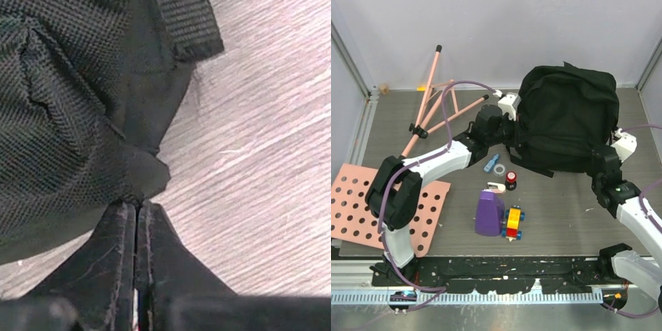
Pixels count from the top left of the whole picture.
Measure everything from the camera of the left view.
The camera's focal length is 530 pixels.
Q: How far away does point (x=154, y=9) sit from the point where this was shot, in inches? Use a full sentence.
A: The distance from the camera to point (x=154, y=9) is 7.3 in.
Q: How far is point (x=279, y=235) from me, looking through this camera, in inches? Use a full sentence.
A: The distance between the lens and point (x=279, y=235) is 10.6 in.
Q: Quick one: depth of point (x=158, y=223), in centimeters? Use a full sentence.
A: In camera coordinates, point (x=158, y=223) has a depth of 12.2 cm.
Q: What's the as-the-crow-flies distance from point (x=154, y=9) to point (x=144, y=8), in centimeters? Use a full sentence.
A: A string stretched from point (x=154, y=9) to point (x=144, y=8) would measure 0.9 cm.
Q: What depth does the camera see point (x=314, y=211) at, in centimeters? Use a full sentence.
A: In camera coordinates, point (x=314, y=211) has a depth of 26.9 cm.
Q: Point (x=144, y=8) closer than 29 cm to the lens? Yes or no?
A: yes
